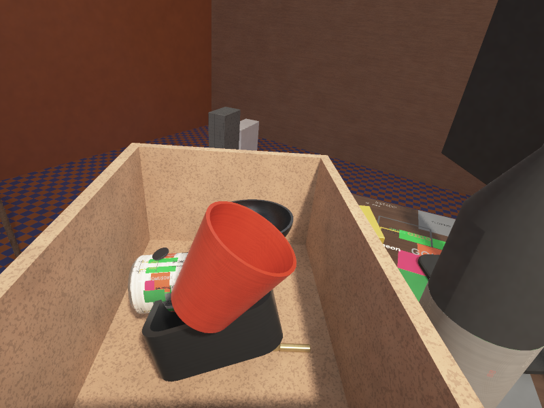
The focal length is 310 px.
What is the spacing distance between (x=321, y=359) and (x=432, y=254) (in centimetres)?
31.4

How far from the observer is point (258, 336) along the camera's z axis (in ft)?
0.921

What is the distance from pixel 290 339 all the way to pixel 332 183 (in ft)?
0.678

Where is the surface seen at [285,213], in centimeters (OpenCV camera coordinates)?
(1.7, 1.2, 39.4)

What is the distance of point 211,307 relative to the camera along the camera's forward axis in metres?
0.224

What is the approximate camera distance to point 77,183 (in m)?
2.428

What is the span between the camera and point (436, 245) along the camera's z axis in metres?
0.609

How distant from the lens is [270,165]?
48.5cm

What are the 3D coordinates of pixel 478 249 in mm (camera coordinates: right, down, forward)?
(141, 31, 214)

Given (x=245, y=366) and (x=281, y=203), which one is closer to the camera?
(x=245, y=366)

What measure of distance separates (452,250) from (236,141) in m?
1.970

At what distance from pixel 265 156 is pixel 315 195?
0.345ft

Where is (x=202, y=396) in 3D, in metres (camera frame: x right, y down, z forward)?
(-0.071, 0.197, 0.320)

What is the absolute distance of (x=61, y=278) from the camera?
27.1 centimetres

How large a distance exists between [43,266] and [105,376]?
0.157m

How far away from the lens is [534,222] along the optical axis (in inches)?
7.51

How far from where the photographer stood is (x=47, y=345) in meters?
0.255

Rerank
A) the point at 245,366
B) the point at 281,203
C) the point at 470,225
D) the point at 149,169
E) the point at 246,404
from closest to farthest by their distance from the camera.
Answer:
1. the point at 470,225
2. the point at 246,404
3. the point at 245,366
4. the point at 149,169
5. the point at 281,203

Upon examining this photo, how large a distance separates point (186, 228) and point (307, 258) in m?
0.212

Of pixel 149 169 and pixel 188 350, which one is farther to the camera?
pixel 149 169

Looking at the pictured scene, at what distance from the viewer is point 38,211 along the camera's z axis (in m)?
2.052

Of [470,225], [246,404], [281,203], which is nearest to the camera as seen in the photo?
[470,225]
